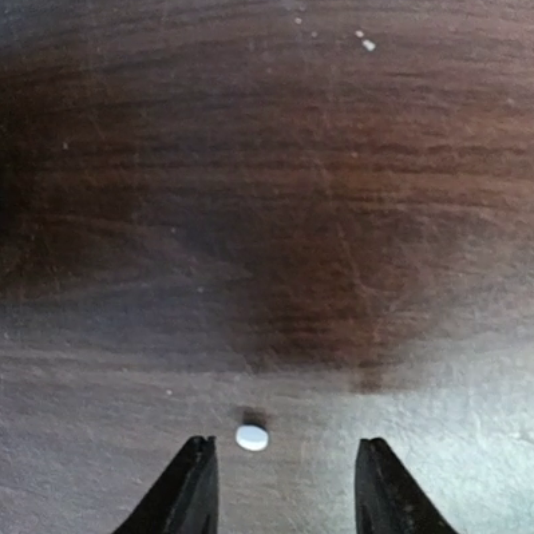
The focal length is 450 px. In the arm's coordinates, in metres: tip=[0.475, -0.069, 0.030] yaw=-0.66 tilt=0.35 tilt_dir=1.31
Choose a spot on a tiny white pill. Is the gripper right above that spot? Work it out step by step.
Tiny white pill: pixel (250, 436)
Going straight down, the gripper lands at: (298, 418)
Error right in the picture ≈ -0.012 m
Error up in the picture ≈ -0.006 m
Picture right, in the arm's axes = (cos(yaw), sin(yaw)) = (cos(-0.66), sin(-0.66)) = (0.790, -0.613)
Picture up, in the arm's axes = (-sin(yaw), cos(yaw)) = (0.613, 0.790)
Move = error right * picture right + error up * picture up = -0.012 * (0.790, -0.613) + (-0.006) * (0.613, 0.790) = (-0.013, 0.003) m
New position = tip + move = (0.475, -0.069) + (-0.013, 0.003) = (0.462, -0.066) m
Length of the move = sqrt((-0.013)^2 + 0.003^2) = 0.013 m
Lined up (within 0.02 m)? 0.013 < 0.02, so yes
